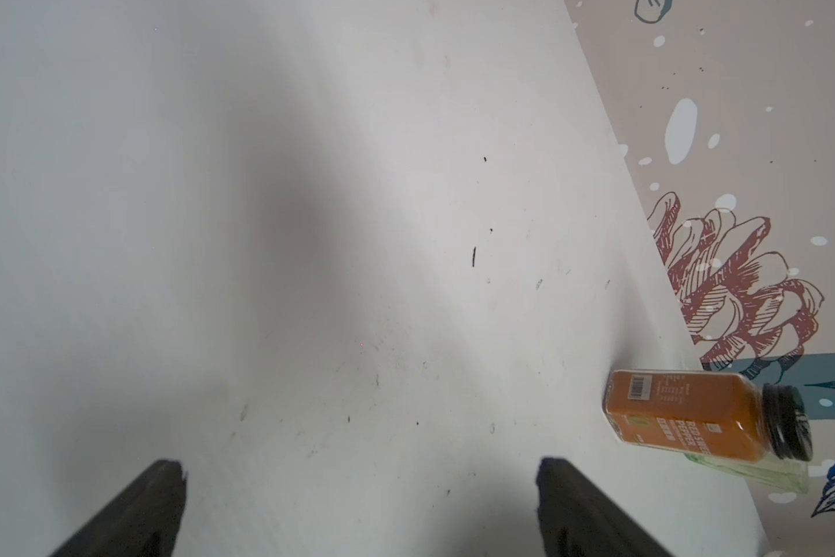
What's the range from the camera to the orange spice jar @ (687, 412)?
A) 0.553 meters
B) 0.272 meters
B
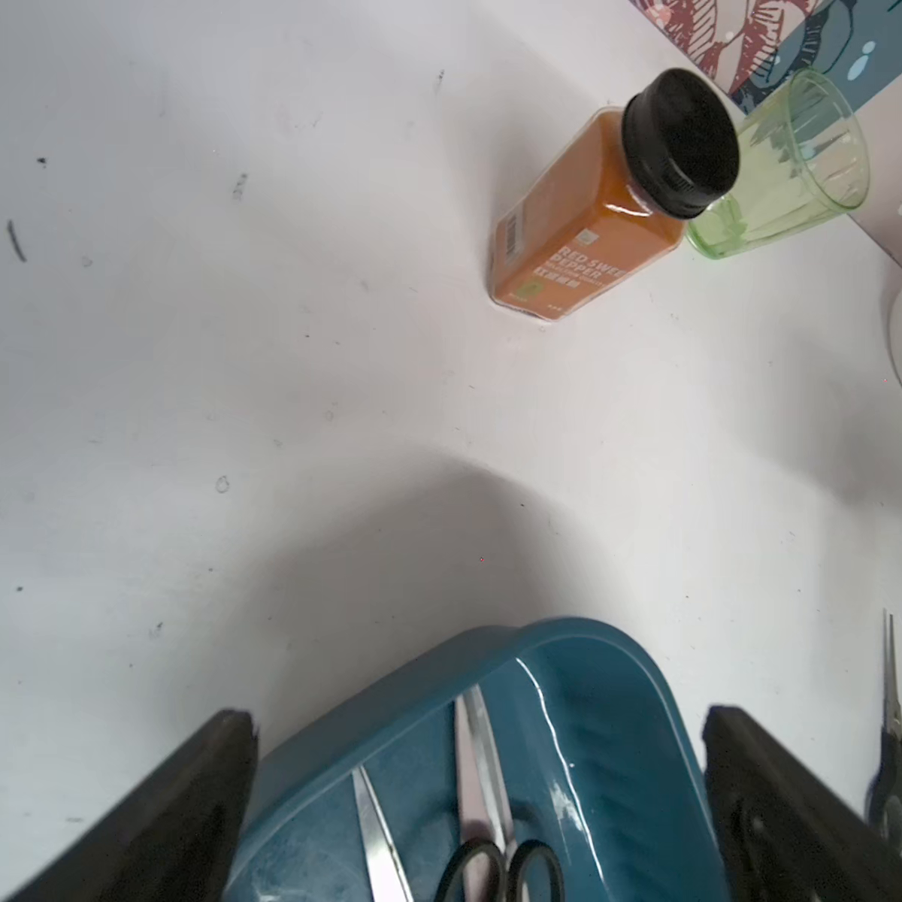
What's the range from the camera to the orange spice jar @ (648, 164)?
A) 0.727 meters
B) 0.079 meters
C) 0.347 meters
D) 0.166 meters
D
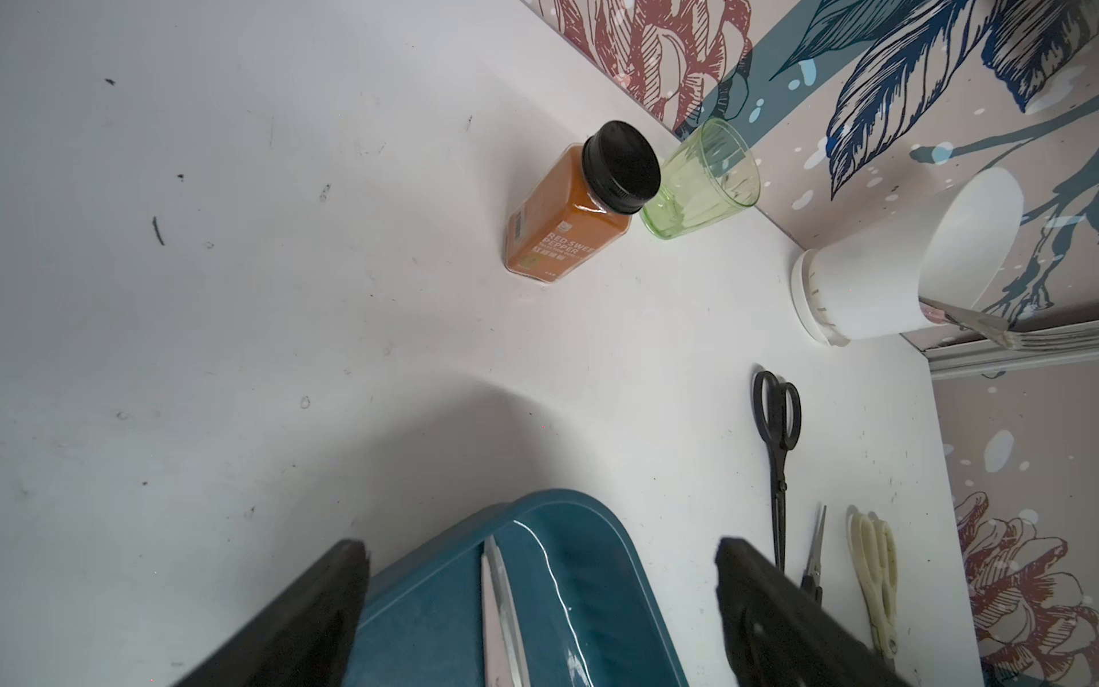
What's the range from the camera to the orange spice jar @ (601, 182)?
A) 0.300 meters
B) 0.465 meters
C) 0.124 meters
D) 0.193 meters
D
